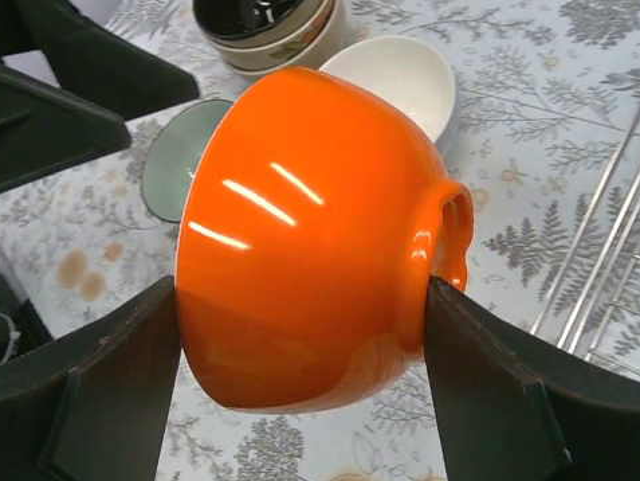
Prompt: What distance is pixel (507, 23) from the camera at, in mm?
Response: approximately 412 mm

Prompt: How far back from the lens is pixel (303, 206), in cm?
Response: approximately 12.7 cm

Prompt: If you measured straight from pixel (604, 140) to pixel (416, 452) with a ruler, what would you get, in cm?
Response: approximately 23.7 cm

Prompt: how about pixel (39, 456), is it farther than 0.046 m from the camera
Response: yes

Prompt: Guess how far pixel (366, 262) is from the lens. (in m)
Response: approximately 0.130 m

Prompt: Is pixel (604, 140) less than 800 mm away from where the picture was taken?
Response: yes

